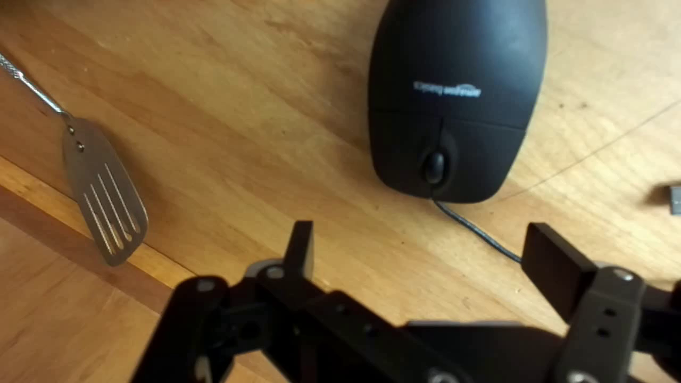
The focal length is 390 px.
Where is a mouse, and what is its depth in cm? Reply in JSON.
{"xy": [457, 101], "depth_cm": 13.2}
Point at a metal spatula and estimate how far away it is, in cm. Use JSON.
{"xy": [108, 197], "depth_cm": 23.8}
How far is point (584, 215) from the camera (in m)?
0.173
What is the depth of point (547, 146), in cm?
16.3
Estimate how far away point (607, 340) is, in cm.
8.1
